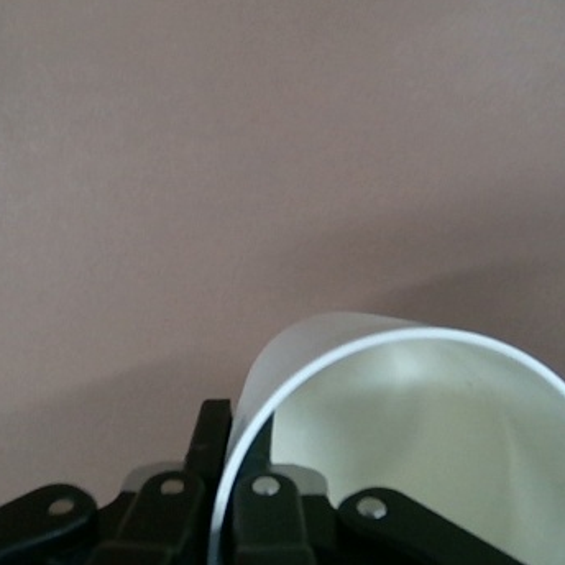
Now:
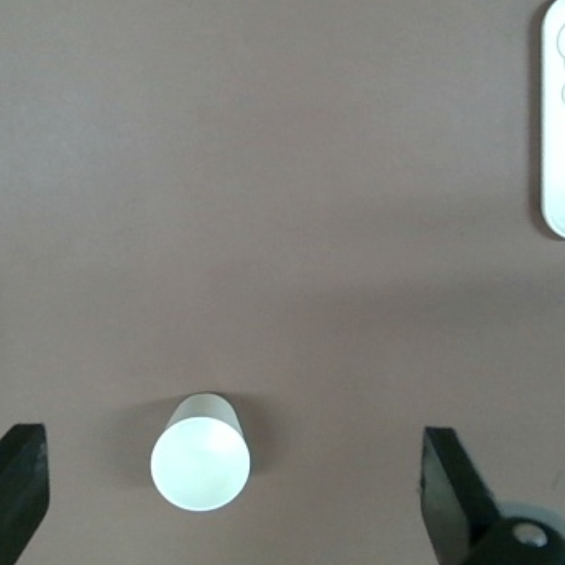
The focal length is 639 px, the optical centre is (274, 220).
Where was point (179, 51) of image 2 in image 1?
out of view
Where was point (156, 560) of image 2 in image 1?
out of view
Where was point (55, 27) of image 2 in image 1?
out of view
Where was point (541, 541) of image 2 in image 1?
on the gripper
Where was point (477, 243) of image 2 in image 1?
out of view
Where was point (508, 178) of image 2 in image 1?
out of view
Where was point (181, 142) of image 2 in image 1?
out of view
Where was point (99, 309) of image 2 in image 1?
out of view
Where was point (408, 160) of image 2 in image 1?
out of view
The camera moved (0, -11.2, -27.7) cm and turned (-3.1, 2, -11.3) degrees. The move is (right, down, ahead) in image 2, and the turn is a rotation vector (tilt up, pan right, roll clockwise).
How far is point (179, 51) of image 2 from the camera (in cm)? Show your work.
In image 1: out of view, so can't triangulate
Depth by eye ~ 54.7 cm
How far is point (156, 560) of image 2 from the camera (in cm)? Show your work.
In image 1: out of view, so can't triangulate
Depth by eye ~ 58.2 cm
